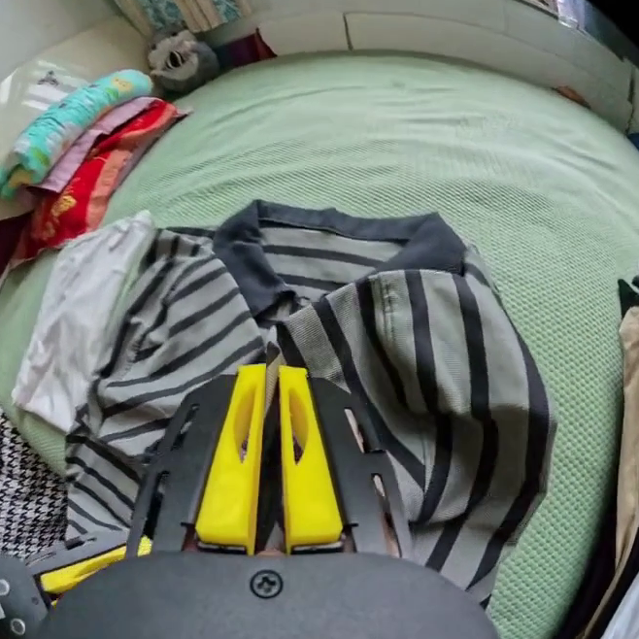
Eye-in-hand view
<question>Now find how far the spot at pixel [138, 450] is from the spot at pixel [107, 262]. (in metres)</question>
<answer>~0.360 m.</answer>
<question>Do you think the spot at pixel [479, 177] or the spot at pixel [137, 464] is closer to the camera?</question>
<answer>The spot at pixel [137, 464].</answer>
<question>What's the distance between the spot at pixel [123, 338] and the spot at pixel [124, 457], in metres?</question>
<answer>~0.164 m.</answer>
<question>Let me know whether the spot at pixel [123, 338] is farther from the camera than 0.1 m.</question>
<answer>Yes.</answer>
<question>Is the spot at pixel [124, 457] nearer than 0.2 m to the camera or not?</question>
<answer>No.</answer>
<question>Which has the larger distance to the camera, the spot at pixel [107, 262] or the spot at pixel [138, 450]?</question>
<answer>The spot at pixel [107, 262].</answer>
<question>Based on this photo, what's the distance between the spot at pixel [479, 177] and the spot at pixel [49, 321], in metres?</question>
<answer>~0.821 m.</answer>
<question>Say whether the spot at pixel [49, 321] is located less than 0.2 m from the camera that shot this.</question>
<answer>No.</answer>
